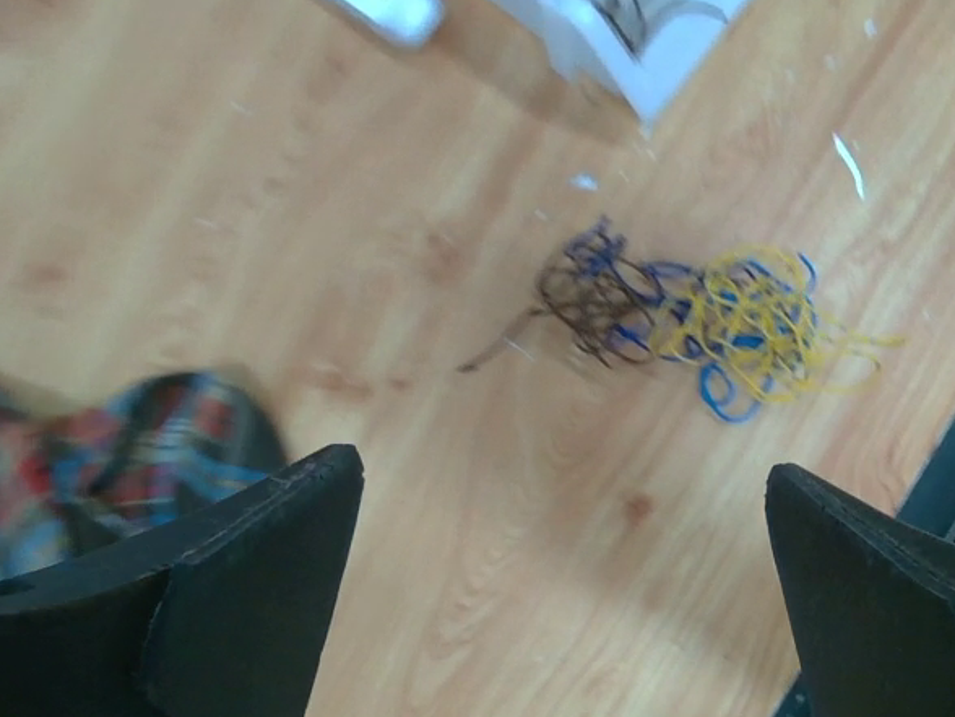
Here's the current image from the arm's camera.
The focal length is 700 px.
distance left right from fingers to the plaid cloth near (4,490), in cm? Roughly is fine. left 26
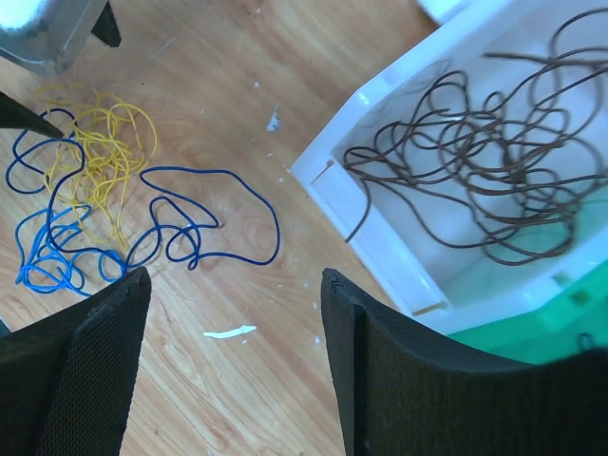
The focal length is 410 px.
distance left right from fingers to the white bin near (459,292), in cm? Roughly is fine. right 12
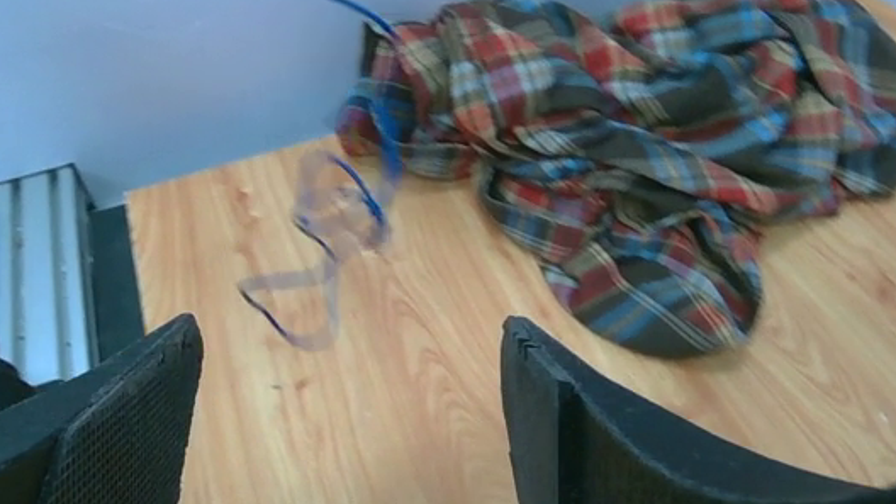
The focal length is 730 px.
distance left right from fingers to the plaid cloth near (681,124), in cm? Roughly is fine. right 21
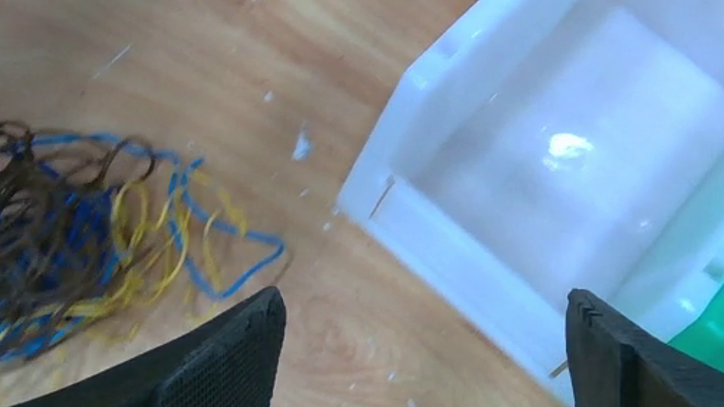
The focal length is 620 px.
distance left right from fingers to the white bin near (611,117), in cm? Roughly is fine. right 8
